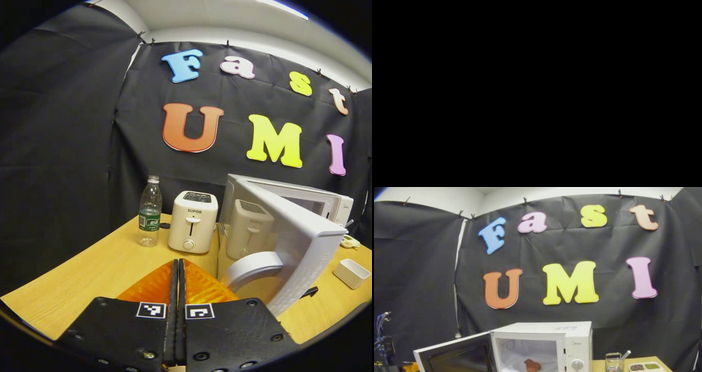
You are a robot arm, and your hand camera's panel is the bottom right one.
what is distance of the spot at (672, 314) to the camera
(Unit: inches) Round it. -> 27
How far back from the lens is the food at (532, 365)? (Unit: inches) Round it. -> 24
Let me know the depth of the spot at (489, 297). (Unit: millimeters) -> 1117
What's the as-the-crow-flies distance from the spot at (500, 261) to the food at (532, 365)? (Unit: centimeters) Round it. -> 87
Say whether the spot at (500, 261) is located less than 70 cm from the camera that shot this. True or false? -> False.
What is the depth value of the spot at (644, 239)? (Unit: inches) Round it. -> 34
